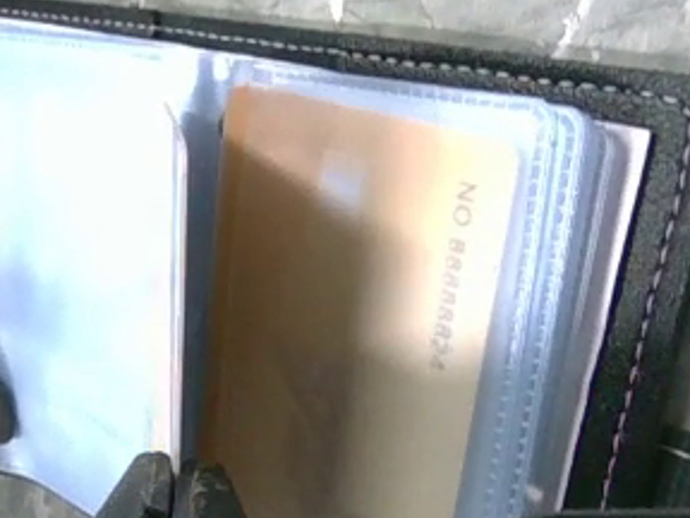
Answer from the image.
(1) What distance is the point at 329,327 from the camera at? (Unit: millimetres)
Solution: Around 157 millimetres.
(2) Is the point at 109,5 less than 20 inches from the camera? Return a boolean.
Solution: True
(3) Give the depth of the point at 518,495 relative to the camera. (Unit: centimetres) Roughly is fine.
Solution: 14 centimetres, roughly.
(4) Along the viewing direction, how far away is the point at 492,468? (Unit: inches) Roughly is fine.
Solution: Its depth is about 5 inches.
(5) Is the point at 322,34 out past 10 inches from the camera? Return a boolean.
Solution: False
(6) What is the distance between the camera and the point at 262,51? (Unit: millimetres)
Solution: 167 millimetres, roughly.
